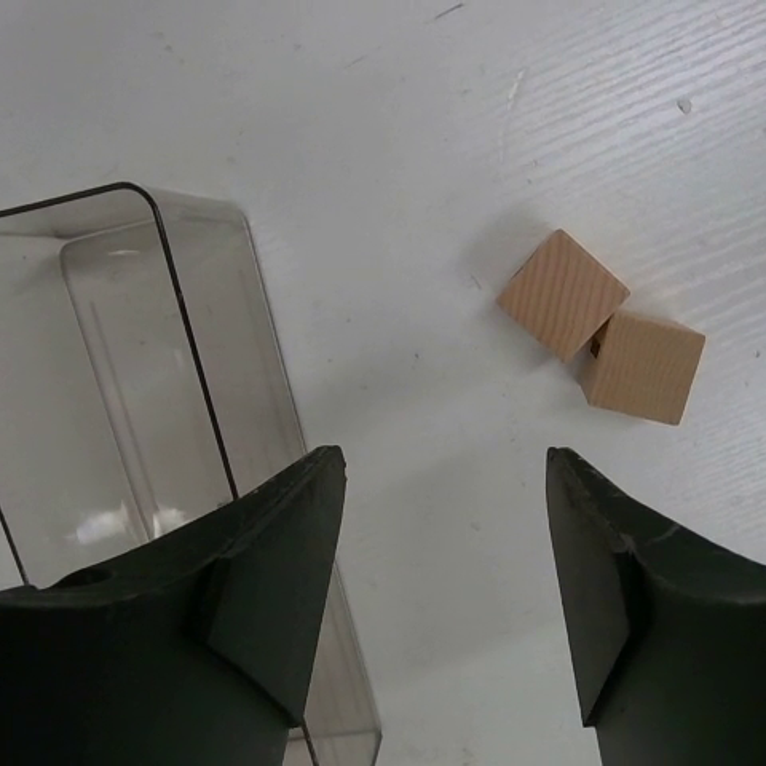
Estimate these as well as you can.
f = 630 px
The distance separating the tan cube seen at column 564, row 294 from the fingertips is 2.8 inches.
